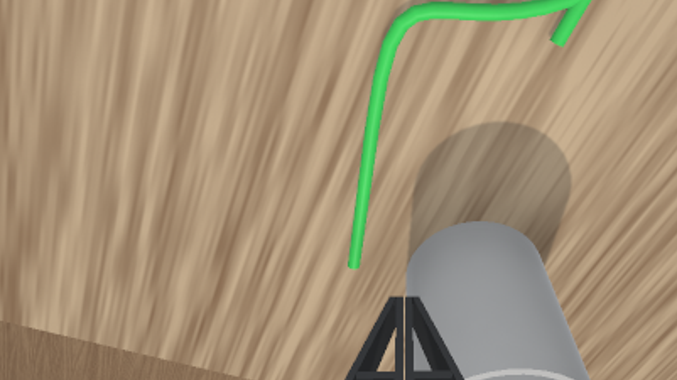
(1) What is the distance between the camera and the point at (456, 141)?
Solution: Around 0.212 m.
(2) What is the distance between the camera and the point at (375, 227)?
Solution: Around 0.243 m.
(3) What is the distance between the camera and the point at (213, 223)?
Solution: Around 0.252 m.
